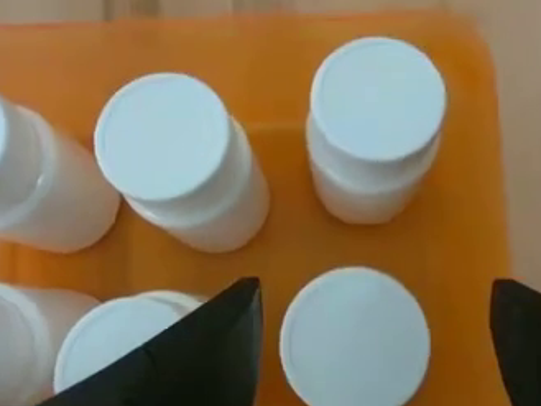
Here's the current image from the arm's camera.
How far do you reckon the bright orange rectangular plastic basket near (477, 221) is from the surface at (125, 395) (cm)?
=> 16.9
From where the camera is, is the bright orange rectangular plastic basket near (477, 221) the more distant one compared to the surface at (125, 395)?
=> Yes.
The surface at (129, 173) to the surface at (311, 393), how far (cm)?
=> 7.2
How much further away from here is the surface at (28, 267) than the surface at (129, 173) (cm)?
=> 7.8
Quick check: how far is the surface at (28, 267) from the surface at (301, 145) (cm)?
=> 11.7
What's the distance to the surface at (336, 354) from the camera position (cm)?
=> 13.2
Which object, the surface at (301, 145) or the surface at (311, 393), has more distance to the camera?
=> surface at (301, 145)
